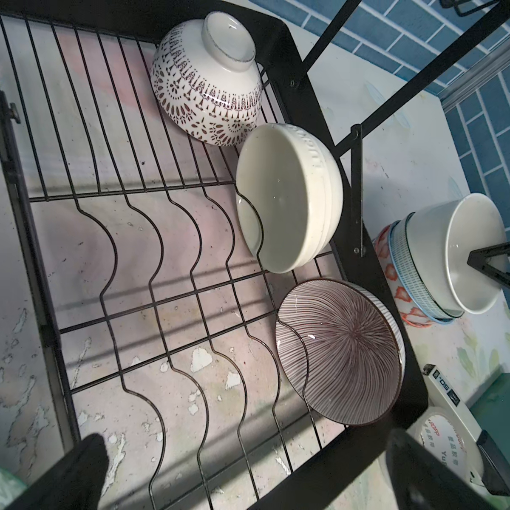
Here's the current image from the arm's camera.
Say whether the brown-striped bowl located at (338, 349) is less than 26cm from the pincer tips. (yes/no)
yes
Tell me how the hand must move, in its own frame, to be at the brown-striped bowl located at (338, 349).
9.2cm right / 8.7cm down / 14.9cm forward
